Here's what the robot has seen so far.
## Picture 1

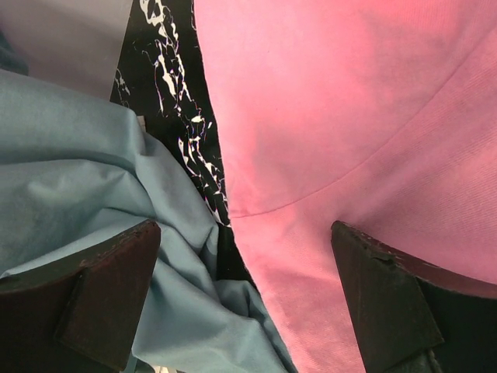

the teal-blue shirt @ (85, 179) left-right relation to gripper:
Left
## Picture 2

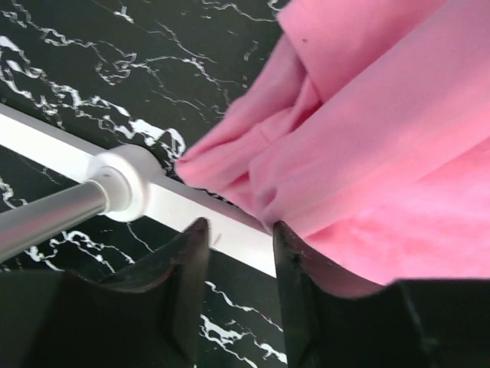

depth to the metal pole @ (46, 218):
16.9 centimetres
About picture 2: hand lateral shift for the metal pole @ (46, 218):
Left: 11.2 centimetres
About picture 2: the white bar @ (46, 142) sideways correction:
Left: 16.6 centimetres
